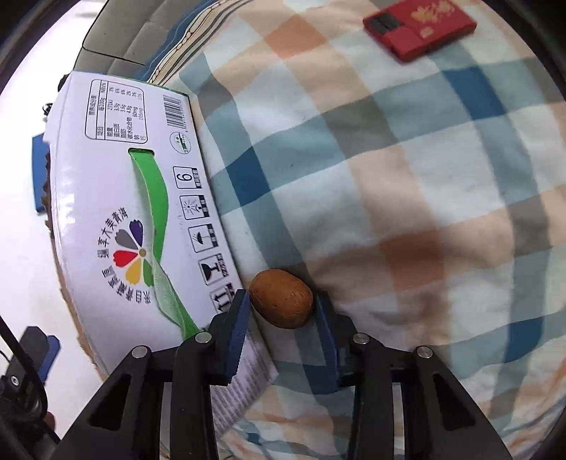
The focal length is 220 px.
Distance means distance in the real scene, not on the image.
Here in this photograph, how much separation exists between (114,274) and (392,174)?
126 mm

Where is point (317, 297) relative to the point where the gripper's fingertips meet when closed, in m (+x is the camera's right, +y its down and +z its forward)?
(0.018, -0.006, -0.017)

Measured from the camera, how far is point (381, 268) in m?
0.102

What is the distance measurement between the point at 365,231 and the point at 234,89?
0.120 m

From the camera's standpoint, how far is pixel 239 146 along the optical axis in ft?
0.406

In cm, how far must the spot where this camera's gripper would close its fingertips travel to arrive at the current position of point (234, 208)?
6.4

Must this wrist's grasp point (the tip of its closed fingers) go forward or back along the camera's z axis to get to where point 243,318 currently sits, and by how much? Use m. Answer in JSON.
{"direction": "back", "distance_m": 0.030}

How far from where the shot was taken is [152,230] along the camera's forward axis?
86 mm

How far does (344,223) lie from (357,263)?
0.022 m

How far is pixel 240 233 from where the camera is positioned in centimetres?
13.6

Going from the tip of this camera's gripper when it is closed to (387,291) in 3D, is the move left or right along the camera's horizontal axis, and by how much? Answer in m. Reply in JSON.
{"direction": "right", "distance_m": 0.054}

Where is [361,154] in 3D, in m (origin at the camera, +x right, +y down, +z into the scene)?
(0.039, -0.042, 0.095)

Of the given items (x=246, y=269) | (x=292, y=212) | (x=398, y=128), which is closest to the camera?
(x=398, y=128)

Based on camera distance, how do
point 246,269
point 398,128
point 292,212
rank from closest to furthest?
1. point 398,128
2. point 292,212
3. point 246,269

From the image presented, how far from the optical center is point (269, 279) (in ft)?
0.378

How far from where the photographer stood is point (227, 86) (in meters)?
0.116

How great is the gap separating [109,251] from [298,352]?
0.127m

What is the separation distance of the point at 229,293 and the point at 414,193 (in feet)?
0.362

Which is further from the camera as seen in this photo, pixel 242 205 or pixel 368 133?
pixel 242 205

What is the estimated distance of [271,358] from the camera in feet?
0.481

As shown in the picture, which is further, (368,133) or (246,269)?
(246,269)

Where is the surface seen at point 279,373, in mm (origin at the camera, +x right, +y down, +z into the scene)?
(-1, 104, 149)

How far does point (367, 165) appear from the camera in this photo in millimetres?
95

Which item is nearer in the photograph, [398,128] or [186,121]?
[398,128]

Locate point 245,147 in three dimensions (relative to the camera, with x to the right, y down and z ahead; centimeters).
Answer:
(-2.1, -5.6, 12.2)

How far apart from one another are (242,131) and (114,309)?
0.116 m

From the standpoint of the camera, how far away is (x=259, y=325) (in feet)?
0.467
